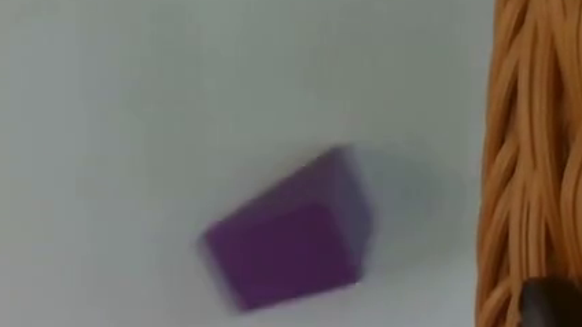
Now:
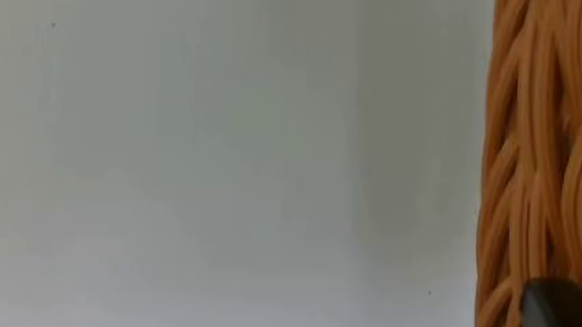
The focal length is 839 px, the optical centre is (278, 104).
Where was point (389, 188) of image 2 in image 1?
out of view
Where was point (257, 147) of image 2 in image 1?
out of view
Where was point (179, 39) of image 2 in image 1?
out of view
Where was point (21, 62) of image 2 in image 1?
out of view
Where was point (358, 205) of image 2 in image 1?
out of view
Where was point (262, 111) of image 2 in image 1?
out of view
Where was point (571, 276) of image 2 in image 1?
on the gripper
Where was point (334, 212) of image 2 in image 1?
out of view
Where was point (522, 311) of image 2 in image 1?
on the gripper
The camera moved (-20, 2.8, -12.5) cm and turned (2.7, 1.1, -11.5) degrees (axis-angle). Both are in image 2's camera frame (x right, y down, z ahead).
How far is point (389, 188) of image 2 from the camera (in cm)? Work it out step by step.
In image 1: out of view, so can't triangulate
Depth by eye ≈ 30.6 cm
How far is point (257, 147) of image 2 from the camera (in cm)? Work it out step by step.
In image 1: out of view, so can't triangulate
Depth by eye ≈ 27.8 cm
